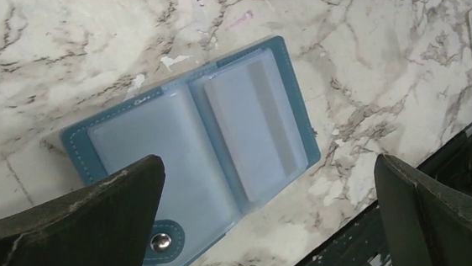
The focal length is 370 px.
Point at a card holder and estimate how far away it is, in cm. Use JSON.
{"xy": [221, 121], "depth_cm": 22.9}
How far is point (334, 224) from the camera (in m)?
0.317
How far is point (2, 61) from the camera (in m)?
0.166
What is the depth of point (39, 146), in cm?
17.6
